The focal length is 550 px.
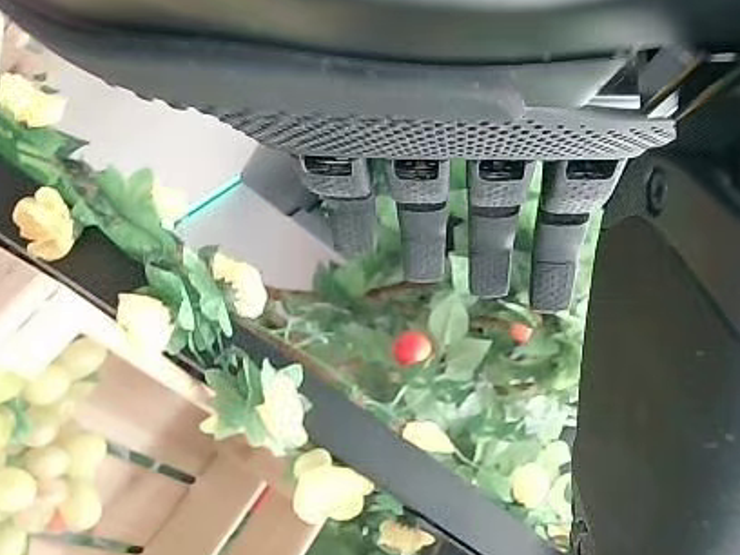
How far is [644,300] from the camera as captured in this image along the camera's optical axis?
0.239ft

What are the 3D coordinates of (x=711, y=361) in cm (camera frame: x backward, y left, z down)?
(-5.9, -4.0, 1.0)

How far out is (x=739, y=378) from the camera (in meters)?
0.056

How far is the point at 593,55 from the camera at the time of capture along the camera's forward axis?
5.4 centimetres

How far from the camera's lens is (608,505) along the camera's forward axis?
8.8 cm

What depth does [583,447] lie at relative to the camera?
0.315 feet

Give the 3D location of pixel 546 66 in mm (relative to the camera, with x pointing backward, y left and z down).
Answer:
(-56, -18, -22)

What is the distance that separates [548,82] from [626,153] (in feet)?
0.090

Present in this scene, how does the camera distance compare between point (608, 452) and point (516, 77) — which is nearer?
point (516, 77)

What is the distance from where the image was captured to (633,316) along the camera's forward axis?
2.99 inches

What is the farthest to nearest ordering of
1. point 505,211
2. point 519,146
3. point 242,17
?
point 505,211
point 519,146
point 242,17

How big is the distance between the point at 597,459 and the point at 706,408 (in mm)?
34

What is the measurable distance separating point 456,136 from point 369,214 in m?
0.092

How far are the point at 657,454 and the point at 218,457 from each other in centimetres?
66.9

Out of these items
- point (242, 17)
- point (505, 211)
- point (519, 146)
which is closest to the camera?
point (242, 17)

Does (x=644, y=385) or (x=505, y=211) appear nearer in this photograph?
(x=644, y=385)

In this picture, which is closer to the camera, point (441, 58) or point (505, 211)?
point (441, 58)

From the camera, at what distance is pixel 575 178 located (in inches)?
4.61

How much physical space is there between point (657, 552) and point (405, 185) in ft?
0.369

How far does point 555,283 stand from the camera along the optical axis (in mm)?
173

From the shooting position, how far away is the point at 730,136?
0.058 metres

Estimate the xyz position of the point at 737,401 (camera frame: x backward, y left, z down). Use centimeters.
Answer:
(-5.7, -4.2, 1.4)
